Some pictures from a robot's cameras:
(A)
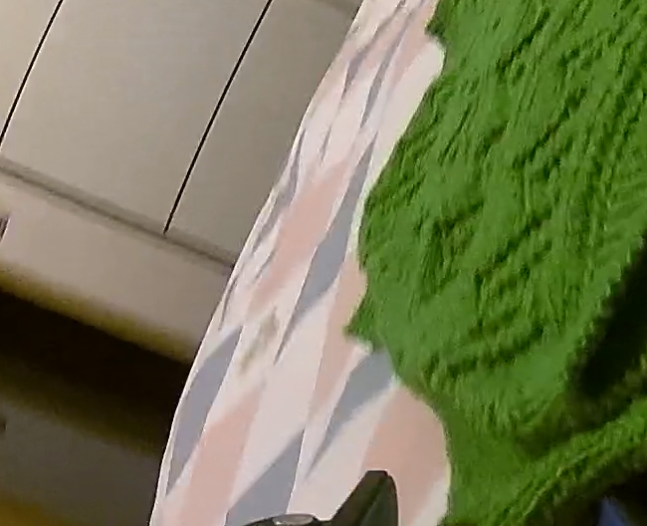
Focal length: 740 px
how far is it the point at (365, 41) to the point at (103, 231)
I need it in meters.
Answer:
Just about 1.49 m.
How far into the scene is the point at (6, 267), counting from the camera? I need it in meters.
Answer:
2.26 m or so.
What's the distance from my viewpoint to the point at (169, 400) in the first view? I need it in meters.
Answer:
It's roughly 3.65 m from the lens.
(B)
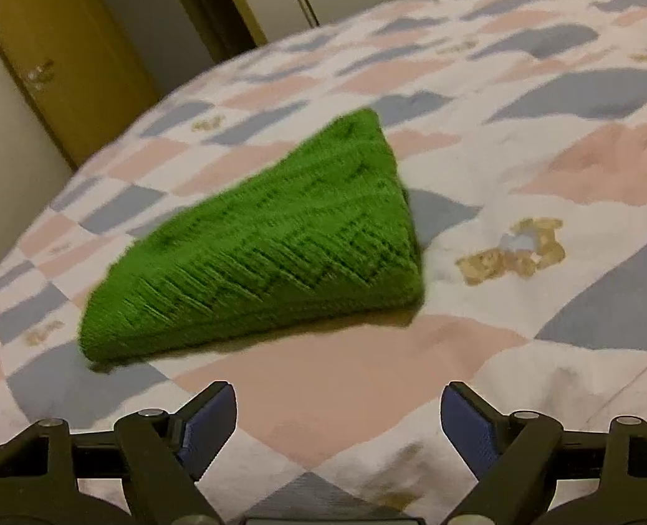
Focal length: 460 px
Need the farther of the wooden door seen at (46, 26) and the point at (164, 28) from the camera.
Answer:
That's the point at (164, 28).
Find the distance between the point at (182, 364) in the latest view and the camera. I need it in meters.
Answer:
Depth: 0.32 m.
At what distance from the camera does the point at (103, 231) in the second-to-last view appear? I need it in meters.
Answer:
The depth is 2.29 m.
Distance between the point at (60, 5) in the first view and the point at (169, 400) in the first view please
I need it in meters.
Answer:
roughly 2.09 m
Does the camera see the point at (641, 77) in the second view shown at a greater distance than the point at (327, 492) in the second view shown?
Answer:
Yep.
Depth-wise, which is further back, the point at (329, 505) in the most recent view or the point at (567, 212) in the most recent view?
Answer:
The point at (567, 212) in the most recent view is further.
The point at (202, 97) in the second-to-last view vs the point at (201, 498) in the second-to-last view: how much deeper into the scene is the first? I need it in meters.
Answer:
Roughly 1.61 m.
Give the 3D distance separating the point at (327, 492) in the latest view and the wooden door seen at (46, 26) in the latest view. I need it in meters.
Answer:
Around 2.51 m.
